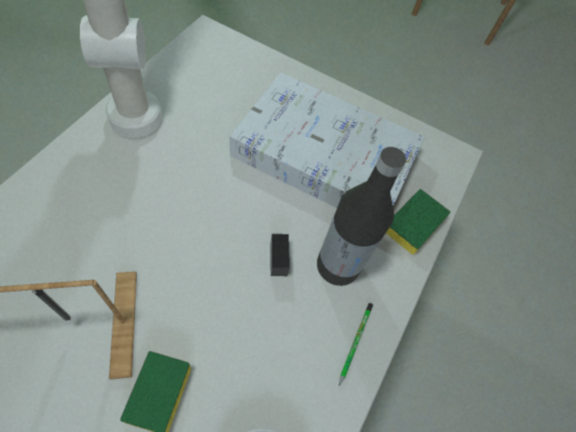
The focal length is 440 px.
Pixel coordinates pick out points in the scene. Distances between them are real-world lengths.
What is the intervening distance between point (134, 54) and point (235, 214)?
304 mm

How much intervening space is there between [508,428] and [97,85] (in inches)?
72.43

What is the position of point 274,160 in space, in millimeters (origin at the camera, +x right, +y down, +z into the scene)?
(-23, -99, 781)

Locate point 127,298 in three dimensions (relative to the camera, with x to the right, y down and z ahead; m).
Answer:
(-0.246, 0.126, 0.669)

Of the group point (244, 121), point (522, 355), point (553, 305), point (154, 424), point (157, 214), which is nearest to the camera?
point (154, 424)

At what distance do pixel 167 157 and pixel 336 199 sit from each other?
0.324 metres

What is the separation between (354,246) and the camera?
60.2 centimetres

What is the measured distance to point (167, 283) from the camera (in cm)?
70.0

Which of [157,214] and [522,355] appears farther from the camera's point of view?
[522,355]

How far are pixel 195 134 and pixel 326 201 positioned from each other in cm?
28.9

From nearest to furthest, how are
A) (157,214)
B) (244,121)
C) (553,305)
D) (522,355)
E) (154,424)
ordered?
(154,424), (157,214), (244,121), (522,355), (553,305)

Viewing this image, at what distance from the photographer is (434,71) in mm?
1978

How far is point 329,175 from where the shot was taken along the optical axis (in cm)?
77.0

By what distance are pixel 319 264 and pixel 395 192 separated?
0.616 ft

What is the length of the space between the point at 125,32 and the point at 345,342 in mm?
587

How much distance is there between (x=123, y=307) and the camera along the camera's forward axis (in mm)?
662

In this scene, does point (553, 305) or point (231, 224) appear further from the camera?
point (553, 305)

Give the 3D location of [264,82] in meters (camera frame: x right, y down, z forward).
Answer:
(-0.052, -0.290, 0.947)

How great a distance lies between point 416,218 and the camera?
2.551ft

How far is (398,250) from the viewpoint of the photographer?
0.774m

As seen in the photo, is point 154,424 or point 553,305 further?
point 553,305

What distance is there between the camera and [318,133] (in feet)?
2.672

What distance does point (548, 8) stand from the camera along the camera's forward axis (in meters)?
2.326
